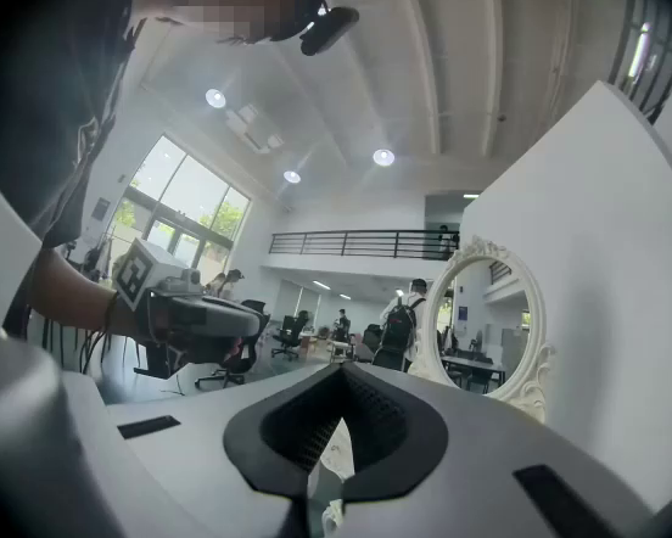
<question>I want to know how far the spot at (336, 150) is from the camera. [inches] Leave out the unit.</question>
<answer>184.6</answer>
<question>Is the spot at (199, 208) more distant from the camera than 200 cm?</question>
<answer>Yes.</answer>
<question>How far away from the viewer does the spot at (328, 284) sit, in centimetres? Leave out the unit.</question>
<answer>608.8</answer>
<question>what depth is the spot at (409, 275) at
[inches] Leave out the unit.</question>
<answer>177.0</answer>
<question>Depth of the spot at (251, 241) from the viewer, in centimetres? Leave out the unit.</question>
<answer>593.3</answer>
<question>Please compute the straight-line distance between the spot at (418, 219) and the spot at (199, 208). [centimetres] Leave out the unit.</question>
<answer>644.9</answer>
